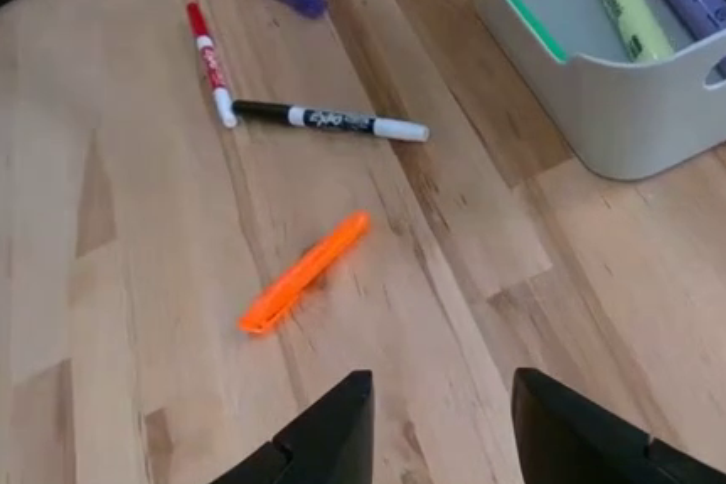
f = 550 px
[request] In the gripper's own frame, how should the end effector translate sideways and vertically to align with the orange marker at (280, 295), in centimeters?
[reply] Aligning the claw with the orange marker at (280, 295) in the gripper's frame takes 7.0 cm to the left and 4.2 cm down.
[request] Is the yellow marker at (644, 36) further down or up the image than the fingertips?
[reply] The yellow marker at (644, 36) is further up in the image.
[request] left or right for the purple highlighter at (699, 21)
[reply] Going by the photo, right.
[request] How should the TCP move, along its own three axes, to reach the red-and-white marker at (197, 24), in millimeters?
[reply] You'd move 157 mm to the left, 103 mm up and 346 mm forward.
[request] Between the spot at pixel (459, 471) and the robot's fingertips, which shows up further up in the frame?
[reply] In the frame, the robot's fingertips appear further up.
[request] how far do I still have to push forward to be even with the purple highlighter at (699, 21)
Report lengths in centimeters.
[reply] Around 19.8 cm to go.
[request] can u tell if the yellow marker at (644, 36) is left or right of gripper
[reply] Right!
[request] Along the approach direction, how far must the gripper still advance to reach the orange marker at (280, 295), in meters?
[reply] 0.166 m forward.
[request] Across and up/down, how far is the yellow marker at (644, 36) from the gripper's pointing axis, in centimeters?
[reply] The alignment correction needed for the yellow marker at (644, 36) in gripper coordinates is 11.2 cm to the right and 8.2 cm up.
